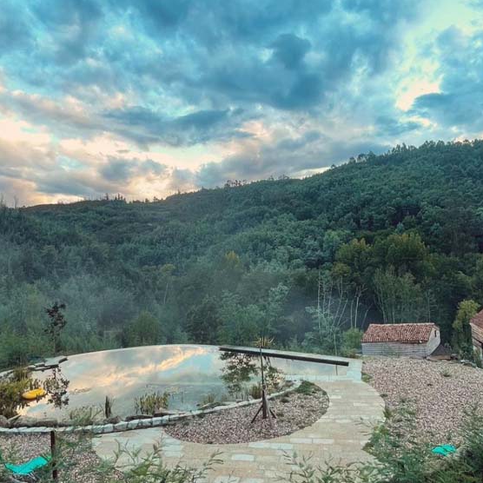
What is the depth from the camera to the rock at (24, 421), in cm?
569.9
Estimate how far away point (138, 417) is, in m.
5.646
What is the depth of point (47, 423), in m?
5.559
